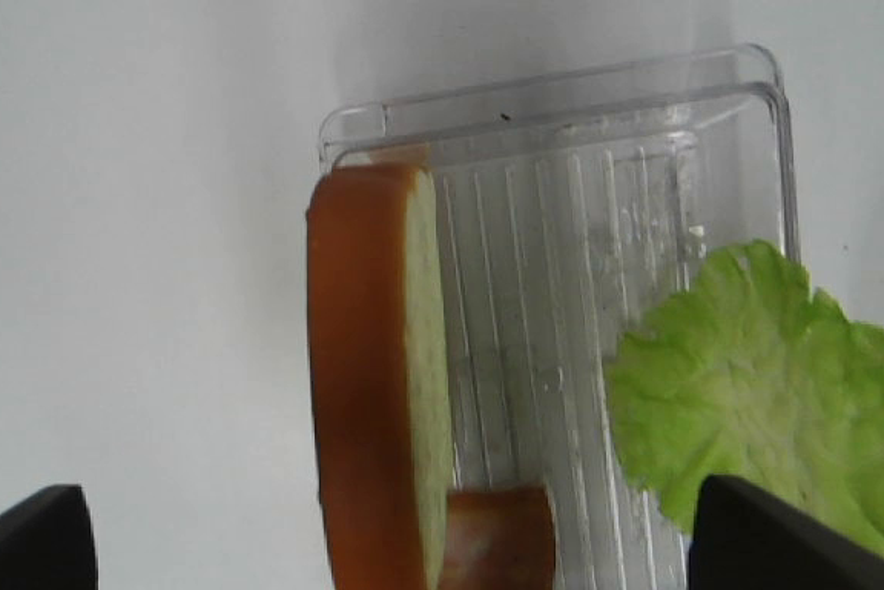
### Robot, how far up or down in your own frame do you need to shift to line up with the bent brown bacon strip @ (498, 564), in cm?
10.5 down

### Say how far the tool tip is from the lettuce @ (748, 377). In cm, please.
16.8

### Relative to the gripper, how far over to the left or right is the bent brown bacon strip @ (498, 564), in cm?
4.1 right

